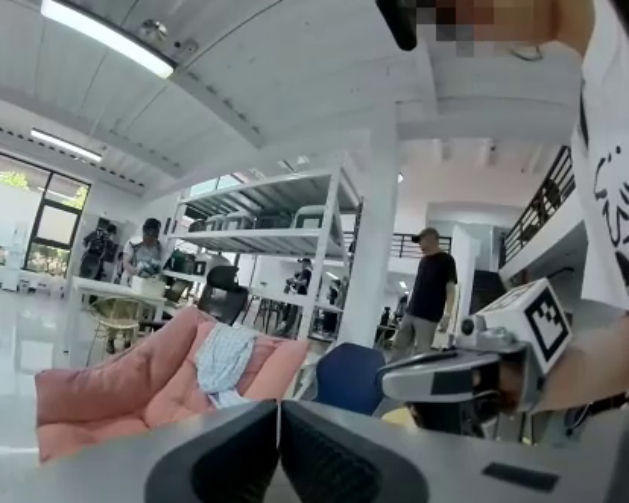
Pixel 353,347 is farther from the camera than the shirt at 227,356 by 0.65 meters.
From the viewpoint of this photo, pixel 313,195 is 1.86 meters away.
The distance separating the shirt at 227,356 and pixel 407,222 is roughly 8.11 meters.
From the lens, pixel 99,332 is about 1.77 meters away.
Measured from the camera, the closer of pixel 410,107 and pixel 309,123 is pixel 410,107.
